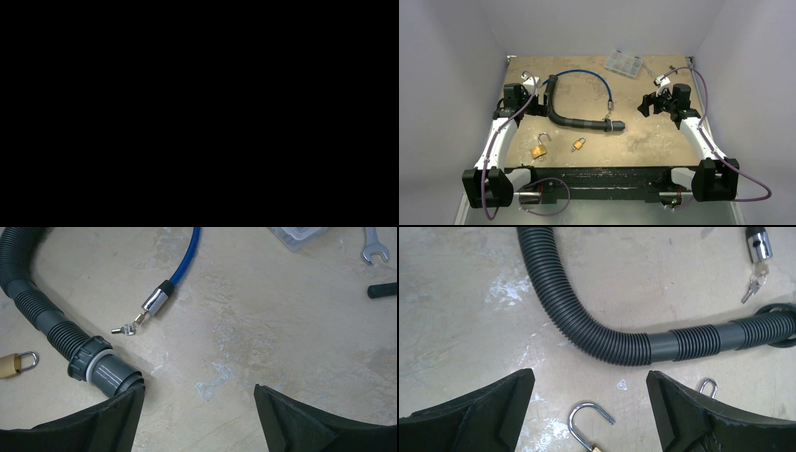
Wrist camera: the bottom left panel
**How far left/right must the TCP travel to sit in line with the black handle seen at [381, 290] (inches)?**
Right 10.1 in

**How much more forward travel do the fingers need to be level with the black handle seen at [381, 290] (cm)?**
17.0 cm

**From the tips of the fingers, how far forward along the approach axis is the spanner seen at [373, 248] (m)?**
0.234 m

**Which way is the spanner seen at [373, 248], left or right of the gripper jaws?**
Right

